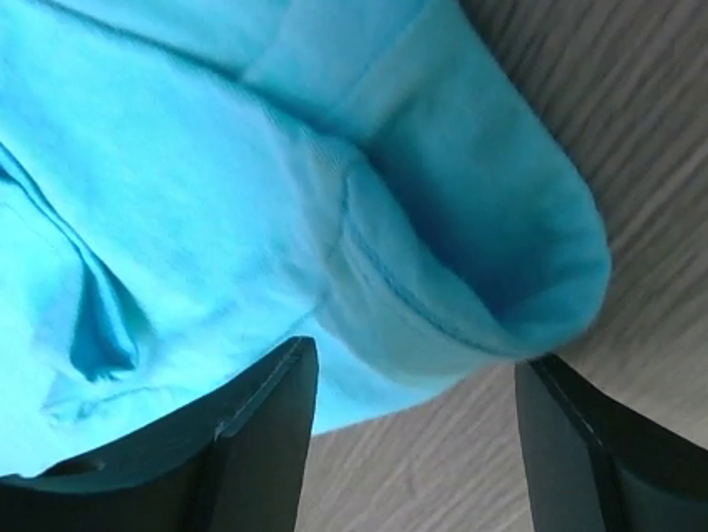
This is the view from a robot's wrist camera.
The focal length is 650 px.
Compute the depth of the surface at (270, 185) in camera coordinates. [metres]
Approximately 0.143 metres.

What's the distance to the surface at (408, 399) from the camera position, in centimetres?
Approximately 16.5 centimetres.

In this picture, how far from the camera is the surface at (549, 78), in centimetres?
Approximately 10.2 centimetres.

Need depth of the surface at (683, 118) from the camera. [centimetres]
Approximately 9.5 centimetres.

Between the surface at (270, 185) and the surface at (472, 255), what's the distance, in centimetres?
Approximately 4.6 centimetres.

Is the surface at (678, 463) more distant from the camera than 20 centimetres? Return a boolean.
False

